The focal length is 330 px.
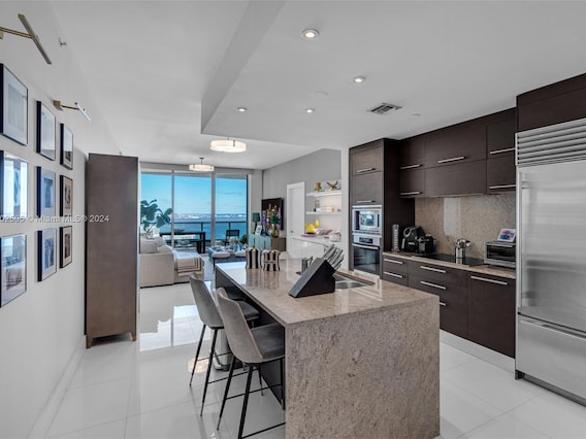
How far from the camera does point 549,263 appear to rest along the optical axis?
96.8 inches

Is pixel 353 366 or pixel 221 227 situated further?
pixel 221 227

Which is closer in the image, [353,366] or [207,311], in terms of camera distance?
[353,366]

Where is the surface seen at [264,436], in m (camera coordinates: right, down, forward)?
(-0.17, 1.36, 2.07)

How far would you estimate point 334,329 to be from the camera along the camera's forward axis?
1.69 m

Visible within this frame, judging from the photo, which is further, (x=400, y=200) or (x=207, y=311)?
(x=400, y=200)

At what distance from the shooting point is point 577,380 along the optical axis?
232 centimetres

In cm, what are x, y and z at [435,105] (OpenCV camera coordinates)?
(131, -105, 297)

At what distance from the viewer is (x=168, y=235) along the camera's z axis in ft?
32.1

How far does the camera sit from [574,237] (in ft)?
7.56

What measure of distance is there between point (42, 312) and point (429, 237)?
12.5 feet

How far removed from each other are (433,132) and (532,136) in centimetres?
136

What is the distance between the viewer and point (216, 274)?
11.1 feet

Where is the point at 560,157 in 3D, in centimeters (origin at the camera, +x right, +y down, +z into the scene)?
(201, -47, 239)

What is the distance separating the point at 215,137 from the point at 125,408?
473cm

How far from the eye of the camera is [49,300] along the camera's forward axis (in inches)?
87.4

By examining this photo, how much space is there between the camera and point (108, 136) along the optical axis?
16.9 feet

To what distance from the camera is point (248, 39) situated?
2.09 m

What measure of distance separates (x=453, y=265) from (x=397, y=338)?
5.99 ft

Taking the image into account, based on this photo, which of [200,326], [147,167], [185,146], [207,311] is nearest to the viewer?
[207,311]

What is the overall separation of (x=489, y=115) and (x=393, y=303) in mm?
2441

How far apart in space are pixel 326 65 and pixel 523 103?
174cm

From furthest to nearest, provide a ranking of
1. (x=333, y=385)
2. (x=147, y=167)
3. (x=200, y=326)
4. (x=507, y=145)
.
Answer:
(x=147, y=167) > (x=200, y=326) > (x=507, y=145) > (x=333, y=385)
